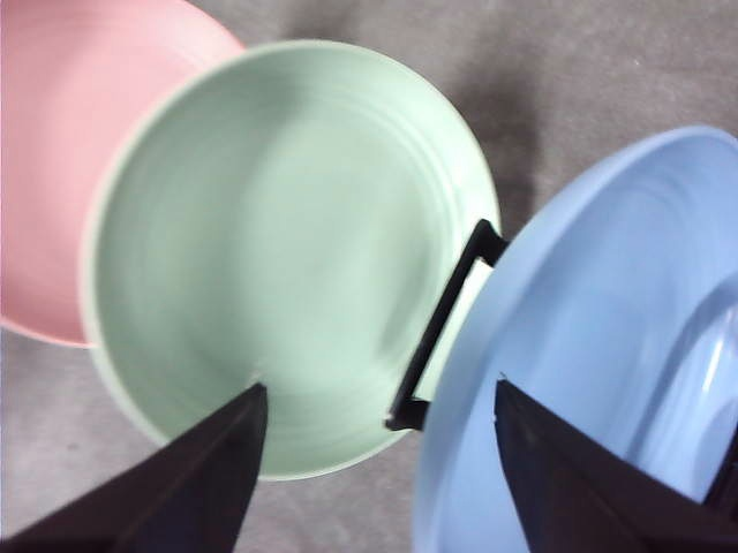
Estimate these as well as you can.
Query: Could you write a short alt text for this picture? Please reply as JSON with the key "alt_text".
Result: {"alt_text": "Pink, pale green and blue dishes on a grey surface, seen from above with dark gripper fingers at the bottom edge."}
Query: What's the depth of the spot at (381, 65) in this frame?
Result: approx. 0.233 metres
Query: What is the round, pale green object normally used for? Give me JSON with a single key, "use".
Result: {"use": "holding or serving food"}
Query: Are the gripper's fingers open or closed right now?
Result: Open, with a wide gap
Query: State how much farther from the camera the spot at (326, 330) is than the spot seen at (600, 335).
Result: approx. 0.088 metres
